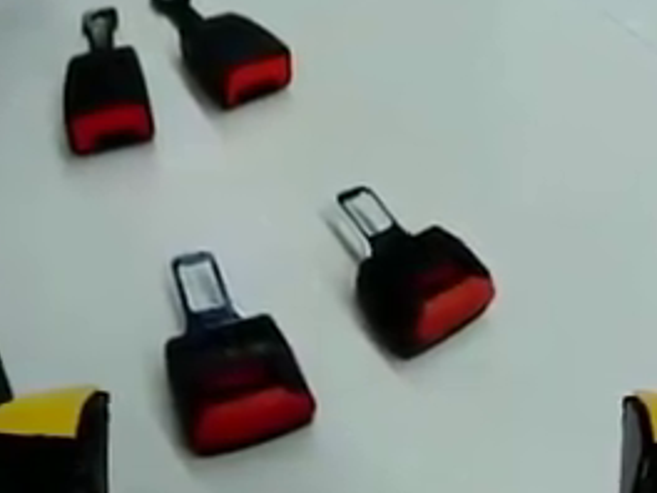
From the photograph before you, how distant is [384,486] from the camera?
0.20m

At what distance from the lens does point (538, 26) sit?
16.85 inches

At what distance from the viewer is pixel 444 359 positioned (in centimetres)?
23.7

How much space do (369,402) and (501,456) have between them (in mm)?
64

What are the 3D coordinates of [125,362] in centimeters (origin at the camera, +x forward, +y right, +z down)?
(21.7, -8.8, 5.3)

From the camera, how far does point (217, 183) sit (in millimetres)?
279

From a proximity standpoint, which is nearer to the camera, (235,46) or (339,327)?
(339,327)

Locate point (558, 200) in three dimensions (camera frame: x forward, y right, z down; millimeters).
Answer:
(303, 141, -24)

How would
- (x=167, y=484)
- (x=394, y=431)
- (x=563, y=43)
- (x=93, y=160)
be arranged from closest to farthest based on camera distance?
1. (x=167, y=484)
2. (x=394, y=431)
3. (x=93, y=160)
4. (x=563, y=43)

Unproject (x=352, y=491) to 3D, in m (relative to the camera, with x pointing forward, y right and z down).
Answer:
(0.199, 0.009, 0.101)

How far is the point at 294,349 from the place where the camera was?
0.762 ft

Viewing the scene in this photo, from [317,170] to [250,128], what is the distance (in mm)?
51

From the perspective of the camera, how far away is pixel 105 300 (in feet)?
0.76

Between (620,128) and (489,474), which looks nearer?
(489,474)

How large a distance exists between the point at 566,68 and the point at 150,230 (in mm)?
348

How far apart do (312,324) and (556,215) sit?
0.530 ft

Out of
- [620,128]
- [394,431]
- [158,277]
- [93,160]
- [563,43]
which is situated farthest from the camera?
[563,43]

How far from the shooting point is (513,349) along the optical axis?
243 millimetres

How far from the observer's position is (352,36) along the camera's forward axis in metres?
0.38

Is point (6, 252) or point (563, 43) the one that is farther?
point (563, 43)

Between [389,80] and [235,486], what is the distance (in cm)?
27.3

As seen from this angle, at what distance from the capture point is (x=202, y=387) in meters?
0.19

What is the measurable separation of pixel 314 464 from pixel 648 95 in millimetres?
404
